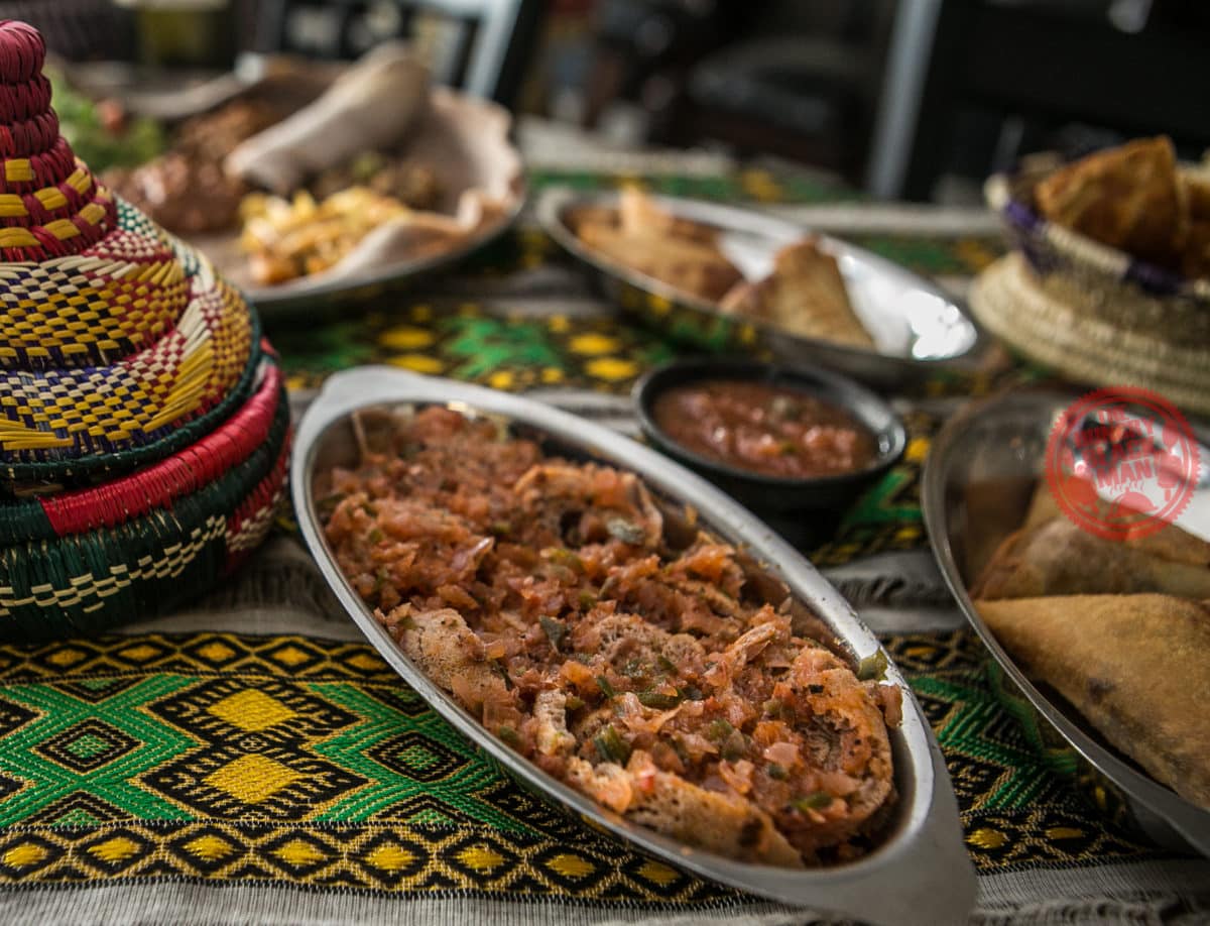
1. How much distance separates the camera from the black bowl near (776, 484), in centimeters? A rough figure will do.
Depth: 52 centimeters.
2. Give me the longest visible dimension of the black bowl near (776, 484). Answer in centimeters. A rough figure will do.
I'd say 11 centimeters.
